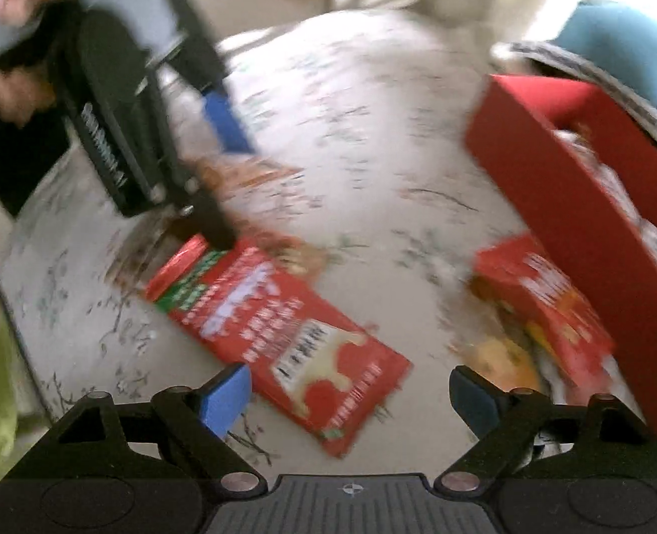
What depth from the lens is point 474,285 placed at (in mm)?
207

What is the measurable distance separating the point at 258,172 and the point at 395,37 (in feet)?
0.800

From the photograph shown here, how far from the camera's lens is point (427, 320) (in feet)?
0.658

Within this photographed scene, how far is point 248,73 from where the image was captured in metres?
0.296

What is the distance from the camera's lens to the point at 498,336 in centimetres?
19.6

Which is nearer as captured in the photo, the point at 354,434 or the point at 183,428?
the point at 183,428

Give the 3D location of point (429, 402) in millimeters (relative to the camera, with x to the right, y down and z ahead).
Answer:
(52, 70, 180)

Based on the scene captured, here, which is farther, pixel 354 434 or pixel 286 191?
pixel 286 191

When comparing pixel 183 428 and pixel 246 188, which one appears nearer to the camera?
pixel 183 428

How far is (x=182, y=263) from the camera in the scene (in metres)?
0.190

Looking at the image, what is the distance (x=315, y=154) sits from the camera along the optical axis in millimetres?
253

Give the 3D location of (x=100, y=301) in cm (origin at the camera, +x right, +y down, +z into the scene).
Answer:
(-13.9, 1.9, 19.7)

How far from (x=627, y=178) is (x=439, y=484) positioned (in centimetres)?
37.2

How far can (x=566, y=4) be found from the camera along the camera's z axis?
0.225 meters

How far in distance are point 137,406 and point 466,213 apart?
223 mm

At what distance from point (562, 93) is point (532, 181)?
5.11 inches

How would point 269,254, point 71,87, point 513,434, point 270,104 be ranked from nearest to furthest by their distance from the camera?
point 513,434 → point 71,87 → point 269,254 → point 270,104

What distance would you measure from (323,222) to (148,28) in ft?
0.493

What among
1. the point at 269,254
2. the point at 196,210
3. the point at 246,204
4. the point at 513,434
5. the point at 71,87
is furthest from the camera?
the point at 246,204

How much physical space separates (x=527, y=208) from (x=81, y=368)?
301 mm

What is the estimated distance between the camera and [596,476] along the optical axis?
0.045 m

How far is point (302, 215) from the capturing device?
0.228 metres

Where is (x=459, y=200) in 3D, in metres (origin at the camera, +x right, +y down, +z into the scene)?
(0.089, -0.046, 0.243)
